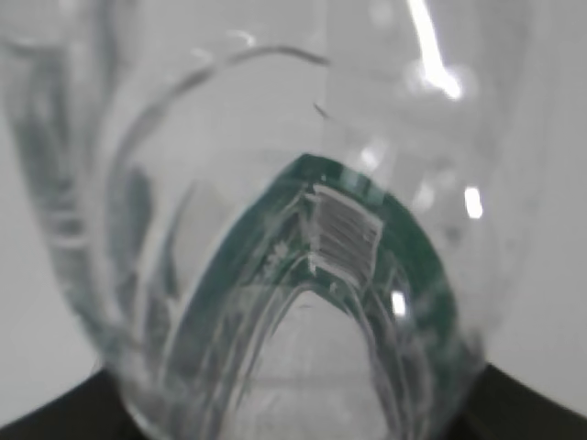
Find the depth of the surface at [5, 204]. Answer in cm. A rough figure will do. Return JSON. -> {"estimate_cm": 26}
What is the distance between the camera and the surface at [53, 302]? Answer in cm. A rough figure will do. Return JSON. -> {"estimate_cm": 30}
What depth does the camera see the surface at [44, 306] at? Answer in cm. A rough figure will do. Return JSON. -> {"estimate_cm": 30}
please estimate depth for the surface at [13, 347]
Answer in cm. A rough figure will do. Return JSON. -> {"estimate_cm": 28}
distance camera the surface at [41, 254]
Answer in cm. A rough figure will do. Return JSON. -> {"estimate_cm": 29}
What's the distance to the surface at [35, 357] from the camera position? Answer in cm. A rough figure will do. Return JSON. -> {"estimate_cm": 30}
distance from camera to the surface at [548, 358]? Answer in cm. A rough figure will do. Return JSON. -> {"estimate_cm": 29}
